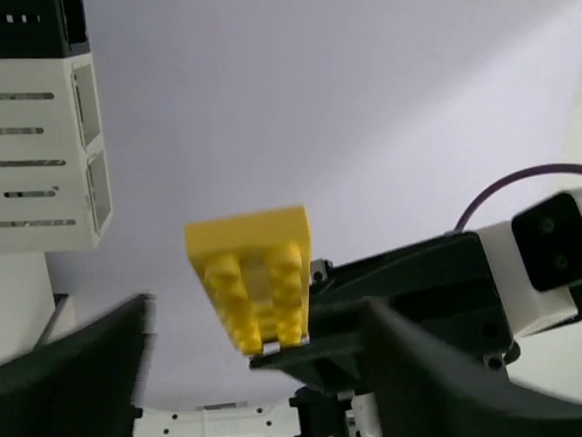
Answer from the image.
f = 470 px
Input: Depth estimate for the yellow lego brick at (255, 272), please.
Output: Roughly 12.3 cm.
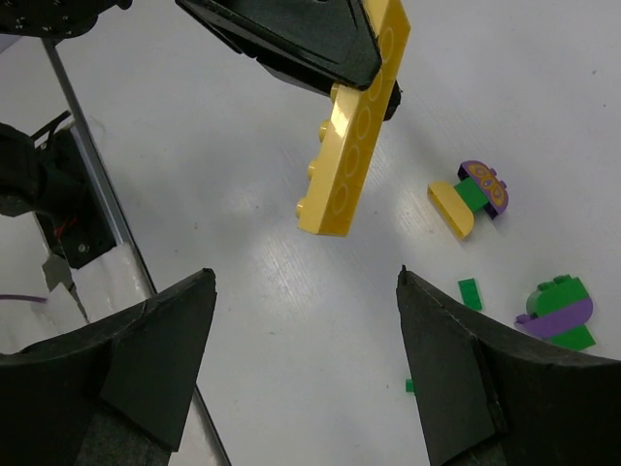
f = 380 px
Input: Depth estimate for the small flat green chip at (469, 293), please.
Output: Roughly 38.3 cm.
